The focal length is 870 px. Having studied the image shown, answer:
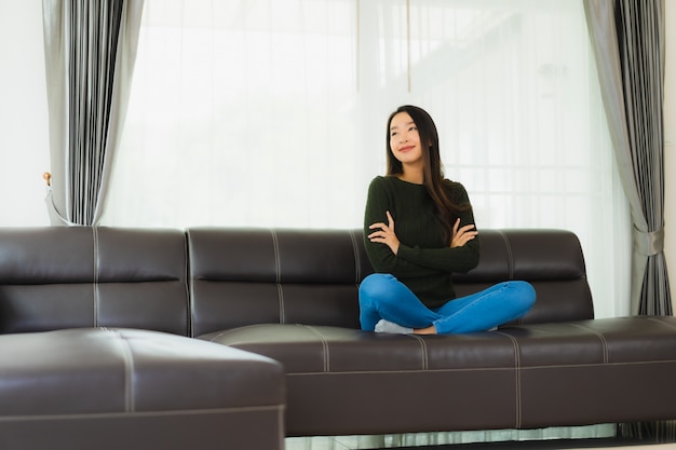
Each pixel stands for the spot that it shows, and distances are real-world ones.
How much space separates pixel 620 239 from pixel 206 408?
11.0 feet

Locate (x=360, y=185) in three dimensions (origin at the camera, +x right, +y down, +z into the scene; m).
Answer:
(0.11, -0.19, 4.20)

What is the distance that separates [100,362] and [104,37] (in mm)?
2365

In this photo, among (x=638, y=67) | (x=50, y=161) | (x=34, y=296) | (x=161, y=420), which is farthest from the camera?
(x=638, y=67)

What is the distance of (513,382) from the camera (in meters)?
2.92

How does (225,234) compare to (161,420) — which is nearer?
(161,420)

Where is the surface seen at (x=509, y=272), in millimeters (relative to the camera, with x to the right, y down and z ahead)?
(743, 206, 3756)

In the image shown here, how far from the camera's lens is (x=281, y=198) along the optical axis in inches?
162

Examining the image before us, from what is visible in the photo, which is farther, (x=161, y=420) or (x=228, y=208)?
(x=228, y=208)

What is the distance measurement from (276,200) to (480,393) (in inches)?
62.5

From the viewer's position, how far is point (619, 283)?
14.9 feet

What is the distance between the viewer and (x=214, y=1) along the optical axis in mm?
4043

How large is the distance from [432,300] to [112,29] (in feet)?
5.93

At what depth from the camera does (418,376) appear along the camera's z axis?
9.27 feet

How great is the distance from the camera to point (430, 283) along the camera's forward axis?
3371mm

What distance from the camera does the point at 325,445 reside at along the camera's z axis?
10.1 ft

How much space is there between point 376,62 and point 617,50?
1.26m

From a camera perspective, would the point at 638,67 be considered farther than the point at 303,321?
Yes

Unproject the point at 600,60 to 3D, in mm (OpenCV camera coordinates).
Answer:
(1351, -844, 4449)

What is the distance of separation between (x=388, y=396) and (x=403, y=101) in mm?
1884

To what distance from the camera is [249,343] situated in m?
2.71

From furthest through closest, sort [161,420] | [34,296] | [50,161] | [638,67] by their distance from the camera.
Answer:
[638,67]
[50,161]
[34,296]
[161,420]

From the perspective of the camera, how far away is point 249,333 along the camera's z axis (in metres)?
2.90
